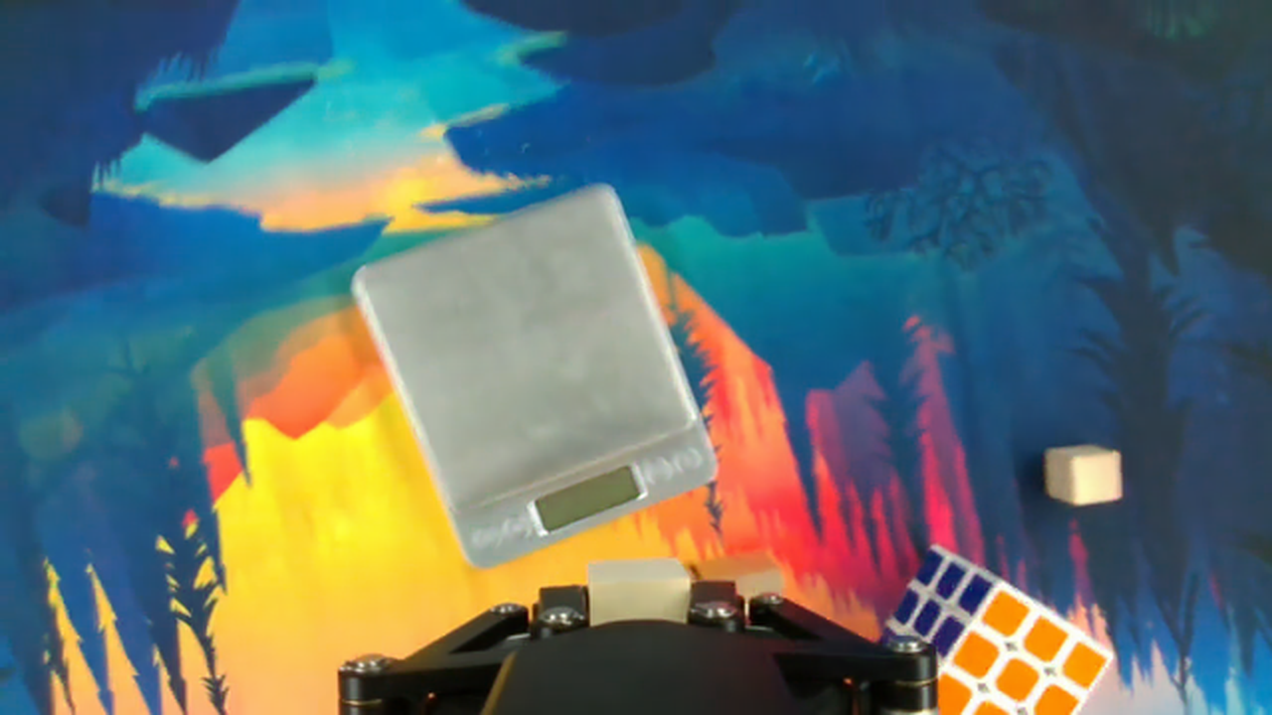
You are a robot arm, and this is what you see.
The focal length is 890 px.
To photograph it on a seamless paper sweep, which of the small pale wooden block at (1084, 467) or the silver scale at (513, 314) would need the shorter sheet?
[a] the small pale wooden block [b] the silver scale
a
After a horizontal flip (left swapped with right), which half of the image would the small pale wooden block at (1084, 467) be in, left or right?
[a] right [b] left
b
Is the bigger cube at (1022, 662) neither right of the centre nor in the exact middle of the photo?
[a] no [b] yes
a
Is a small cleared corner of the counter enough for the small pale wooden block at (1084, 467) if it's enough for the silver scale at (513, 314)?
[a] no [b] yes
b
